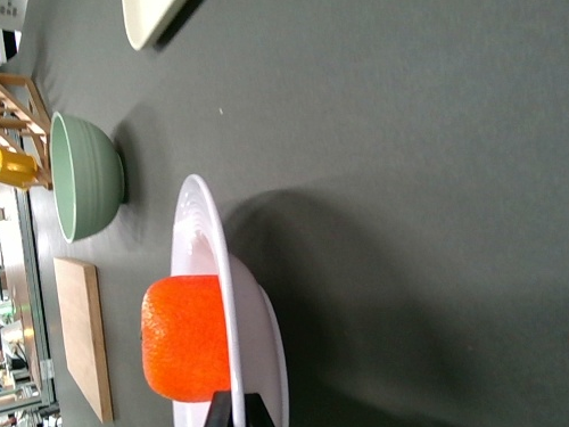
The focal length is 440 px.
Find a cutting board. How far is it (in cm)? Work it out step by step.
Position in the image: (77, 286)
Opposite edges: (74, 260), (91, 406)
Size in the image = sqrt((91 - 74)**2 + (406 - 260)**2) = 147 px
Physical size ~ 24.6 cm
Depth = focal length * physical size / size in the image = 440 * 24.6 / 147 = 73.6 cm
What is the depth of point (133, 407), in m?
0.55
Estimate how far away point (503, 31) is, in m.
0.13
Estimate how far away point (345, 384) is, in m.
0.21
